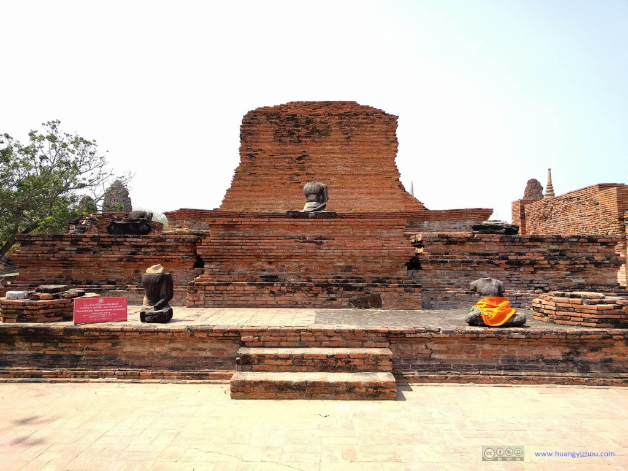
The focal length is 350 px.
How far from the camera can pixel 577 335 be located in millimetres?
4125

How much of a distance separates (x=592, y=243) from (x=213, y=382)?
23.1 ft

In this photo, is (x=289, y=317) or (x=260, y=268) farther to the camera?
(x=260, y=268)

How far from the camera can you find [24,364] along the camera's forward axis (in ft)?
13.7

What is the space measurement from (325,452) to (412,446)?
0.69 meters

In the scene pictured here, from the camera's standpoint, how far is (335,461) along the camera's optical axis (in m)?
2.55

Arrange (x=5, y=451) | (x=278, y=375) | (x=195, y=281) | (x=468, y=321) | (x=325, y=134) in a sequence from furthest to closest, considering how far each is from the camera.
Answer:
(x=325, y=134) > (x=195, y=281) > (x=468, y=321) > (x=278, y=375) > (x=5, y=451)

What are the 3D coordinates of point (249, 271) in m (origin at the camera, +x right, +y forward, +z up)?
(-1.15, 6.20, -0.64)

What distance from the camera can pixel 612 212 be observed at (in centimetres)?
1088

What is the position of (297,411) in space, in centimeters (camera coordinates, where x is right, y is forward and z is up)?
(-16, 332, -169)

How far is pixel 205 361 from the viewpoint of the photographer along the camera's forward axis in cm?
418

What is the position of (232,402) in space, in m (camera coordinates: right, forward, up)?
(-0.83, 3.52, -1.70)

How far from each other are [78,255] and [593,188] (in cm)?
1486

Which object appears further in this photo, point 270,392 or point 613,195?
point 613,195

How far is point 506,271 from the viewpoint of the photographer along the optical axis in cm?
633

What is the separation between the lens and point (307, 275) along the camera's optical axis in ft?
20.2

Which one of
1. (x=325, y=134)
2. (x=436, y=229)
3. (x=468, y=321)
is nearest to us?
(x=468, y=321)

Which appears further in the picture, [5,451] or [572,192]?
[572,192]

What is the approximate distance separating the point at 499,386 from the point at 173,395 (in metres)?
3.64

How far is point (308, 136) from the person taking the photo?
11.7 meters

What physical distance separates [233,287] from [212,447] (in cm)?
328

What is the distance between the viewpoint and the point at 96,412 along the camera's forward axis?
3303mm

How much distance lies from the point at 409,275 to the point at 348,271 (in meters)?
1.13
